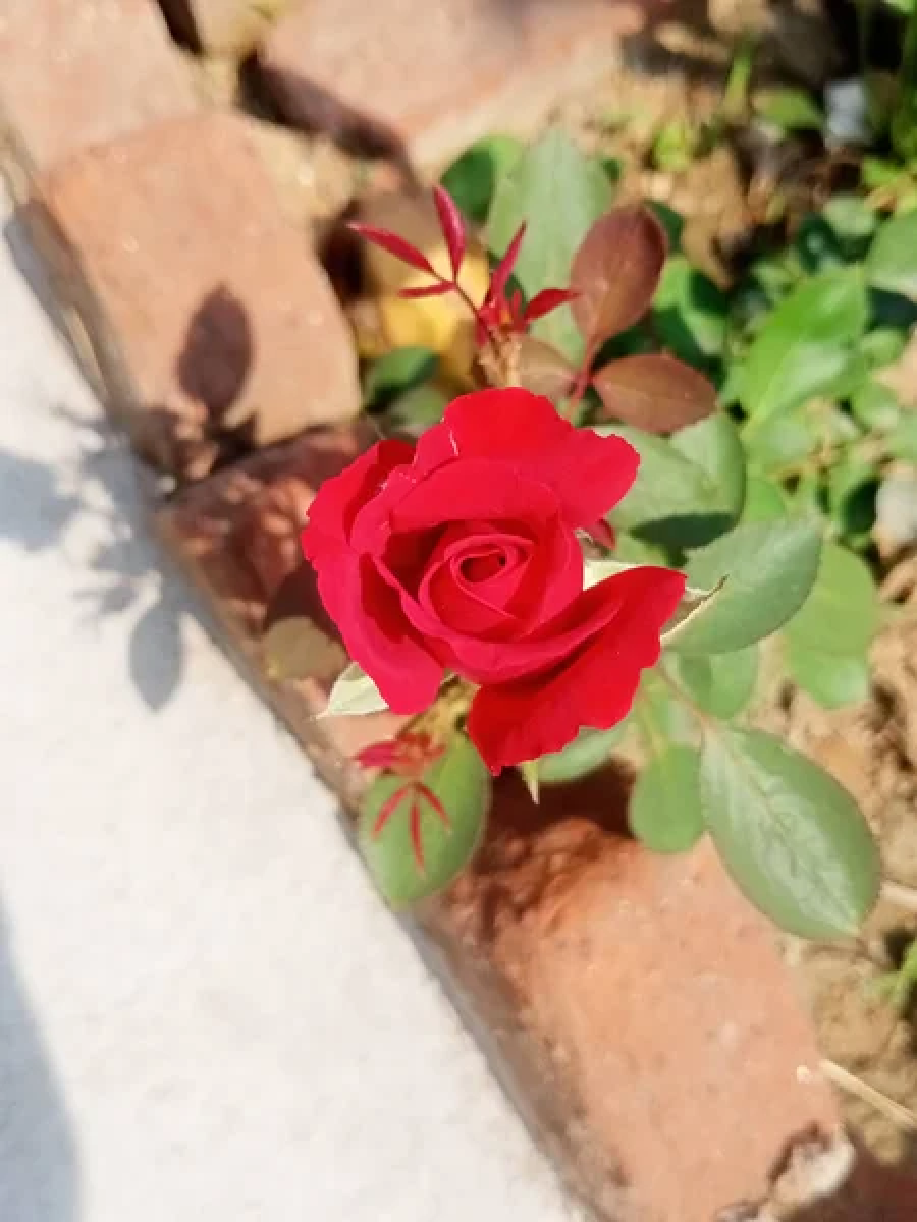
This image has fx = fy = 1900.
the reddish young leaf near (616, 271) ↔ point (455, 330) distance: 100 mm
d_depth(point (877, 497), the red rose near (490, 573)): 208 mm
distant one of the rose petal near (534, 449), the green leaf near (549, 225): the green leaf
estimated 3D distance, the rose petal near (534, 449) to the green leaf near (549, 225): 136 mm
